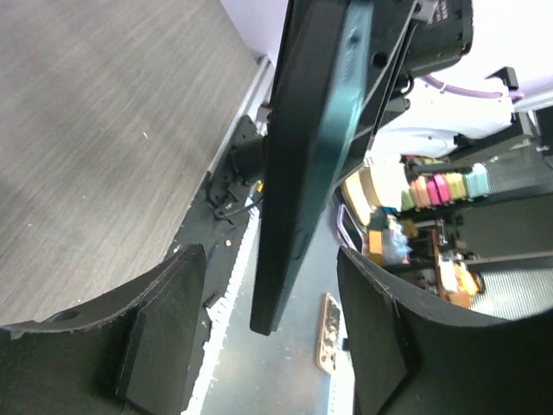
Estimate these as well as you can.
Guess how far the point at [437, 256] is from the lens. Answer in m. Answer in JSON.
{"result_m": 2.844}
Say the depth of the point at [123, 220]. Answer in m. Answer in JSON.
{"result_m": 0.342}
Work out how far the point at [401, 44] is from the camera's viewpoint. Answer in m. Answer in JSON.
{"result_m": 0.179}
Depth of the point at [407, 114] from the viewer (m)? Answer in JSON.
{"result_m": 0.365}
